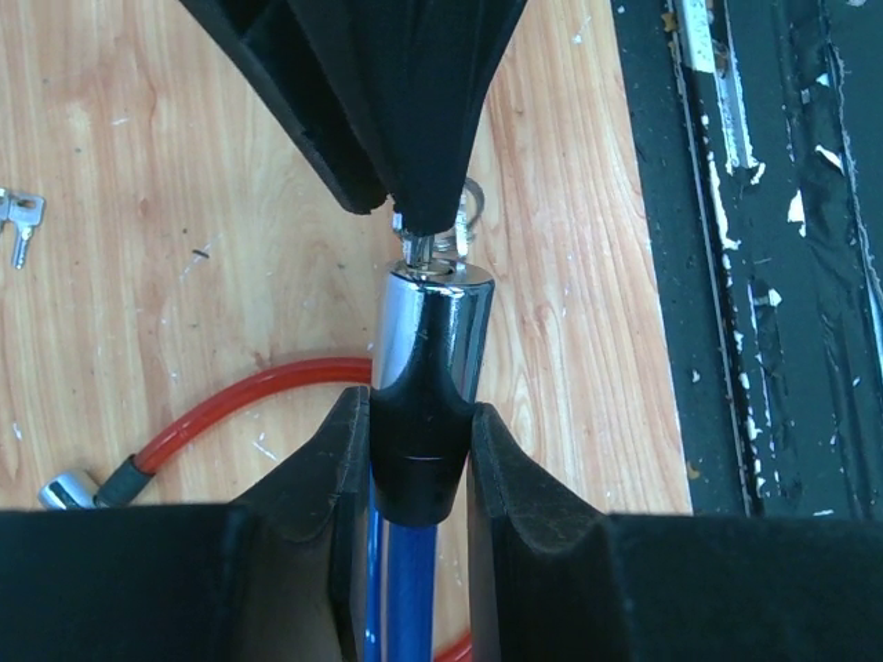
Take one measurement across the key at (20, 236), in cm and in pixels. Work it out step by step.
Actual span ≈ 4.2 cm
Endpoints: (15, 268), (29, 194)
Span in pixels = sqrt((29 - 15)^2 + (268 - 194)^2) = 75 px
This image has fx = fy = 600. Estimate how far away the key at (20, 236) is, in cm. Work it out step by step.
Distance from the camera = focal length * actual span / span in pixels = 600 * 4.2 / 75 = 33.6 cm
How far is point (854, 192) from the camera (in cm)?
28.0
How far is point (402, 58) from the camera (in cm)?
8.4
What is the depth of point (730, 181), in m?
0.290
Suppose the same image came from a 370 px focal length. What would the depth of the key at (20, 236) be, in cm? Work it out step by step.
Distance from the camera = focal length * actual span / span in pixels = 370 * 4.2 / 75 = 20.7 cm
